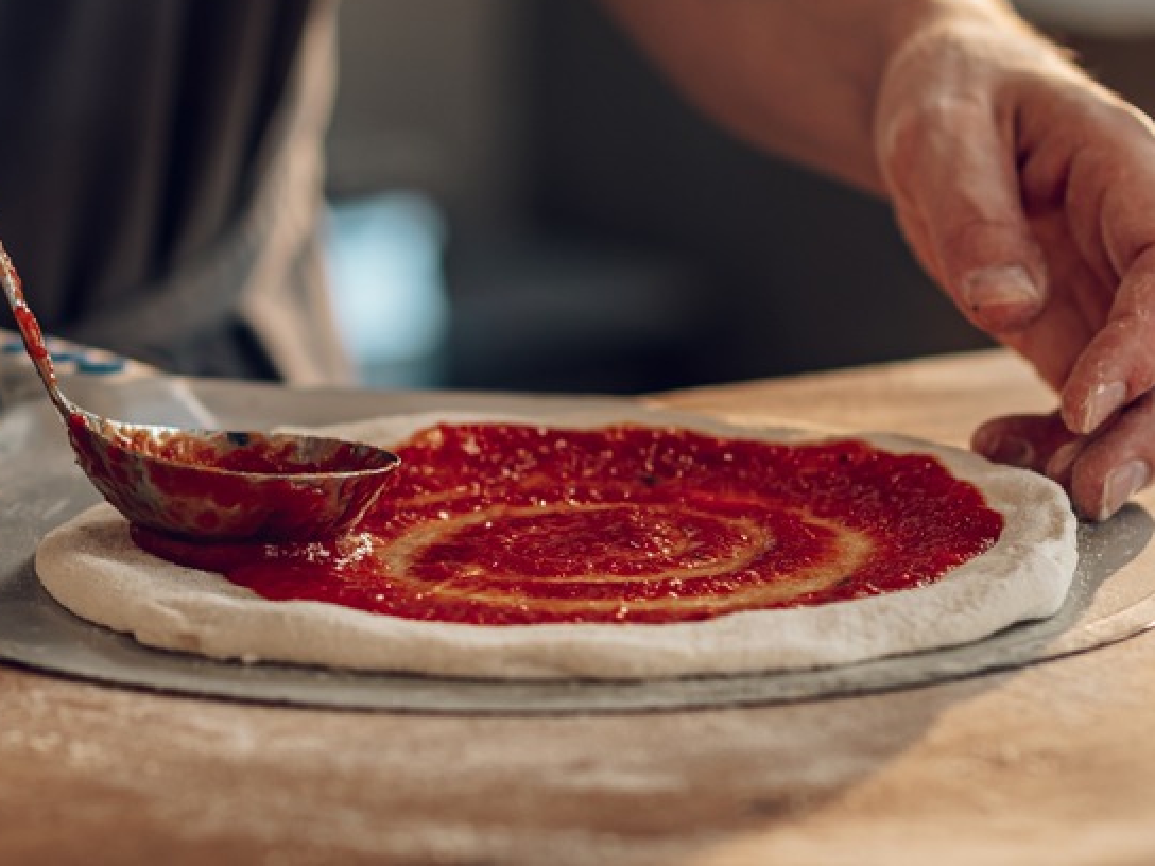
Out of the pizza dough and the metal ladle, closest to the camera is the pizza dough.
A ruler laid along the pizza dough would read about 22.5 centimetres.
